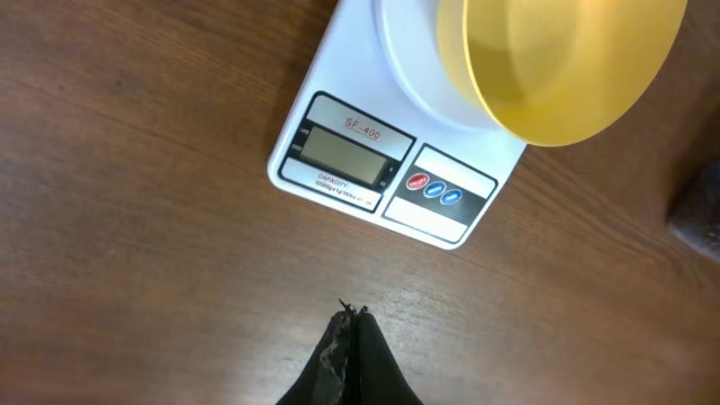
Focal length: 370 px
(1) Say the depth of the surface at column 150, row 69. I need it in mm. Roughly is fine.
Solution: 191
(2) Give me the range from the camera to the surface at column 399, row 55. I need it in mm. Roughly is fine.
Solution: 191
(3) What's the range from the camera to the surface at column 600, row 338 in mm? Roughly is fine.
Solution: 394
(4) What's the camera's distance to the surface at column 586, row 30 in mm? Roughly is fine.
Solution: 204
(5) Please tell me the depth of the surface at column 63, row 237 as seen from the camera. I need it in mm. Roughly is fine.
Solution: 206
(6) depth of the surface at column 282, row 347
I need it in mm. Roughly is fine.
Solution: 275
(7) The surface at column 33, row 235 — depth in mm? Roughly is fine.
Solution: 201
(8) Distance of the surface at column 33, row 235 relative to the surface at column 150, row 69 in mm? Roughly is fine.
Solution: 114
